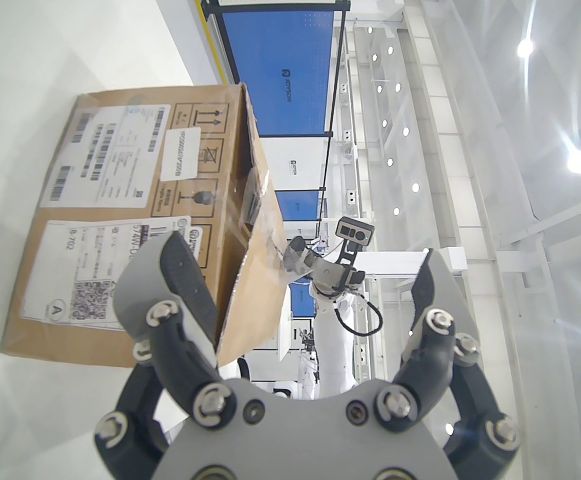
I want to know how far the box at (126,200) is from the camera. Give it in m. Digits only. 0.192
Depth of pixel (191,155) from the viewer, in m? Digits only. 0.201
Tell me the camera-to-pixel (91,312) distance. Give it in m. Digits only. 0.169
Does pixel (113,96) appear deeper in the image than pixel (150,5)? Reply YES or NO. NO
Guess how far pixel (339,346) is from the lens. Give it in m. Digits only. 0.485
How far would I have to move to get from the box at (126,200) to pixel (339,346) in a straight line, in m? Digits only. 0.444
